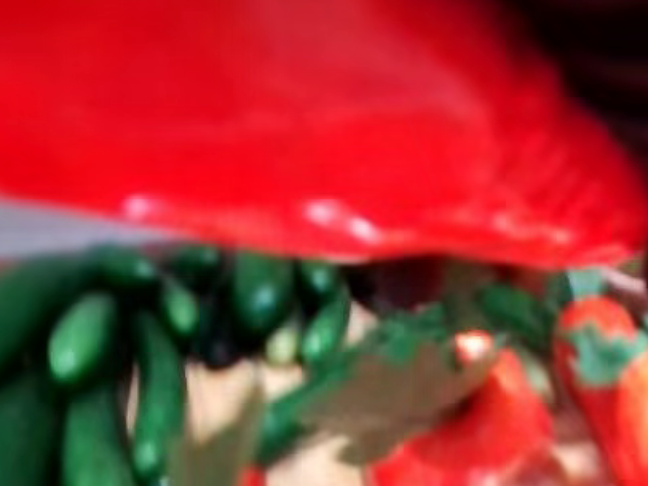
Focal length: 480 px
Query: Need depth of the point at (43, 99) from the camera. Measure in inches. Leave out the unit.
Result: 2.3
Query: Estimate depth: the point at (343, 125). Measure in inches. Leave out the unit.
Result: 2.6
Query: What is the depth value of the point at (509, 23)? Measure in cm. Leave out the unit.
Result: 6.5
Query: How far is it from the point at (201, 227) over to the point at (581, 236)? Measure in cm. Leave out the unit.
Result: 6.1
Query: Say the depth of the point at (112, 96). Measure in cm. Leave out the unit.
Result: 5.9
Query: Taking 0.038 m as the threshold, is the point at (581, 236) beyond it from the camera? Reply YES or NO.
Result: YES
